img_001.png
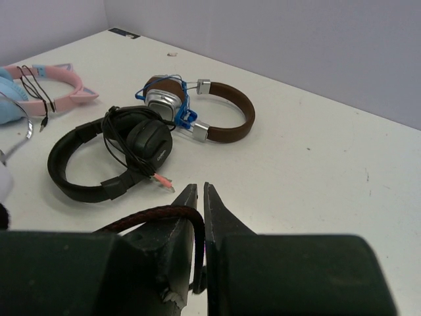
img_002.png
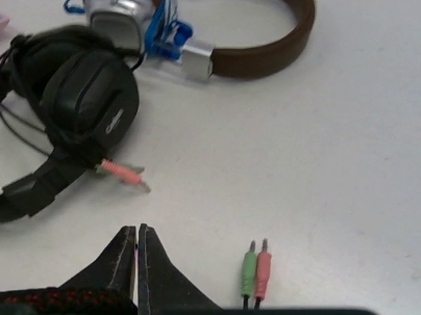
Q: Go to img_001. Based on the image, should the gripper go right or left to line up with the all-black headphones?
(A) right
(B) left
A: (B)
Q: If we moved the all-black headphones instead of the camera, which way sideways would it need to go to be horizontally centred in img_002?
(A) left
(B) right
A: (B)
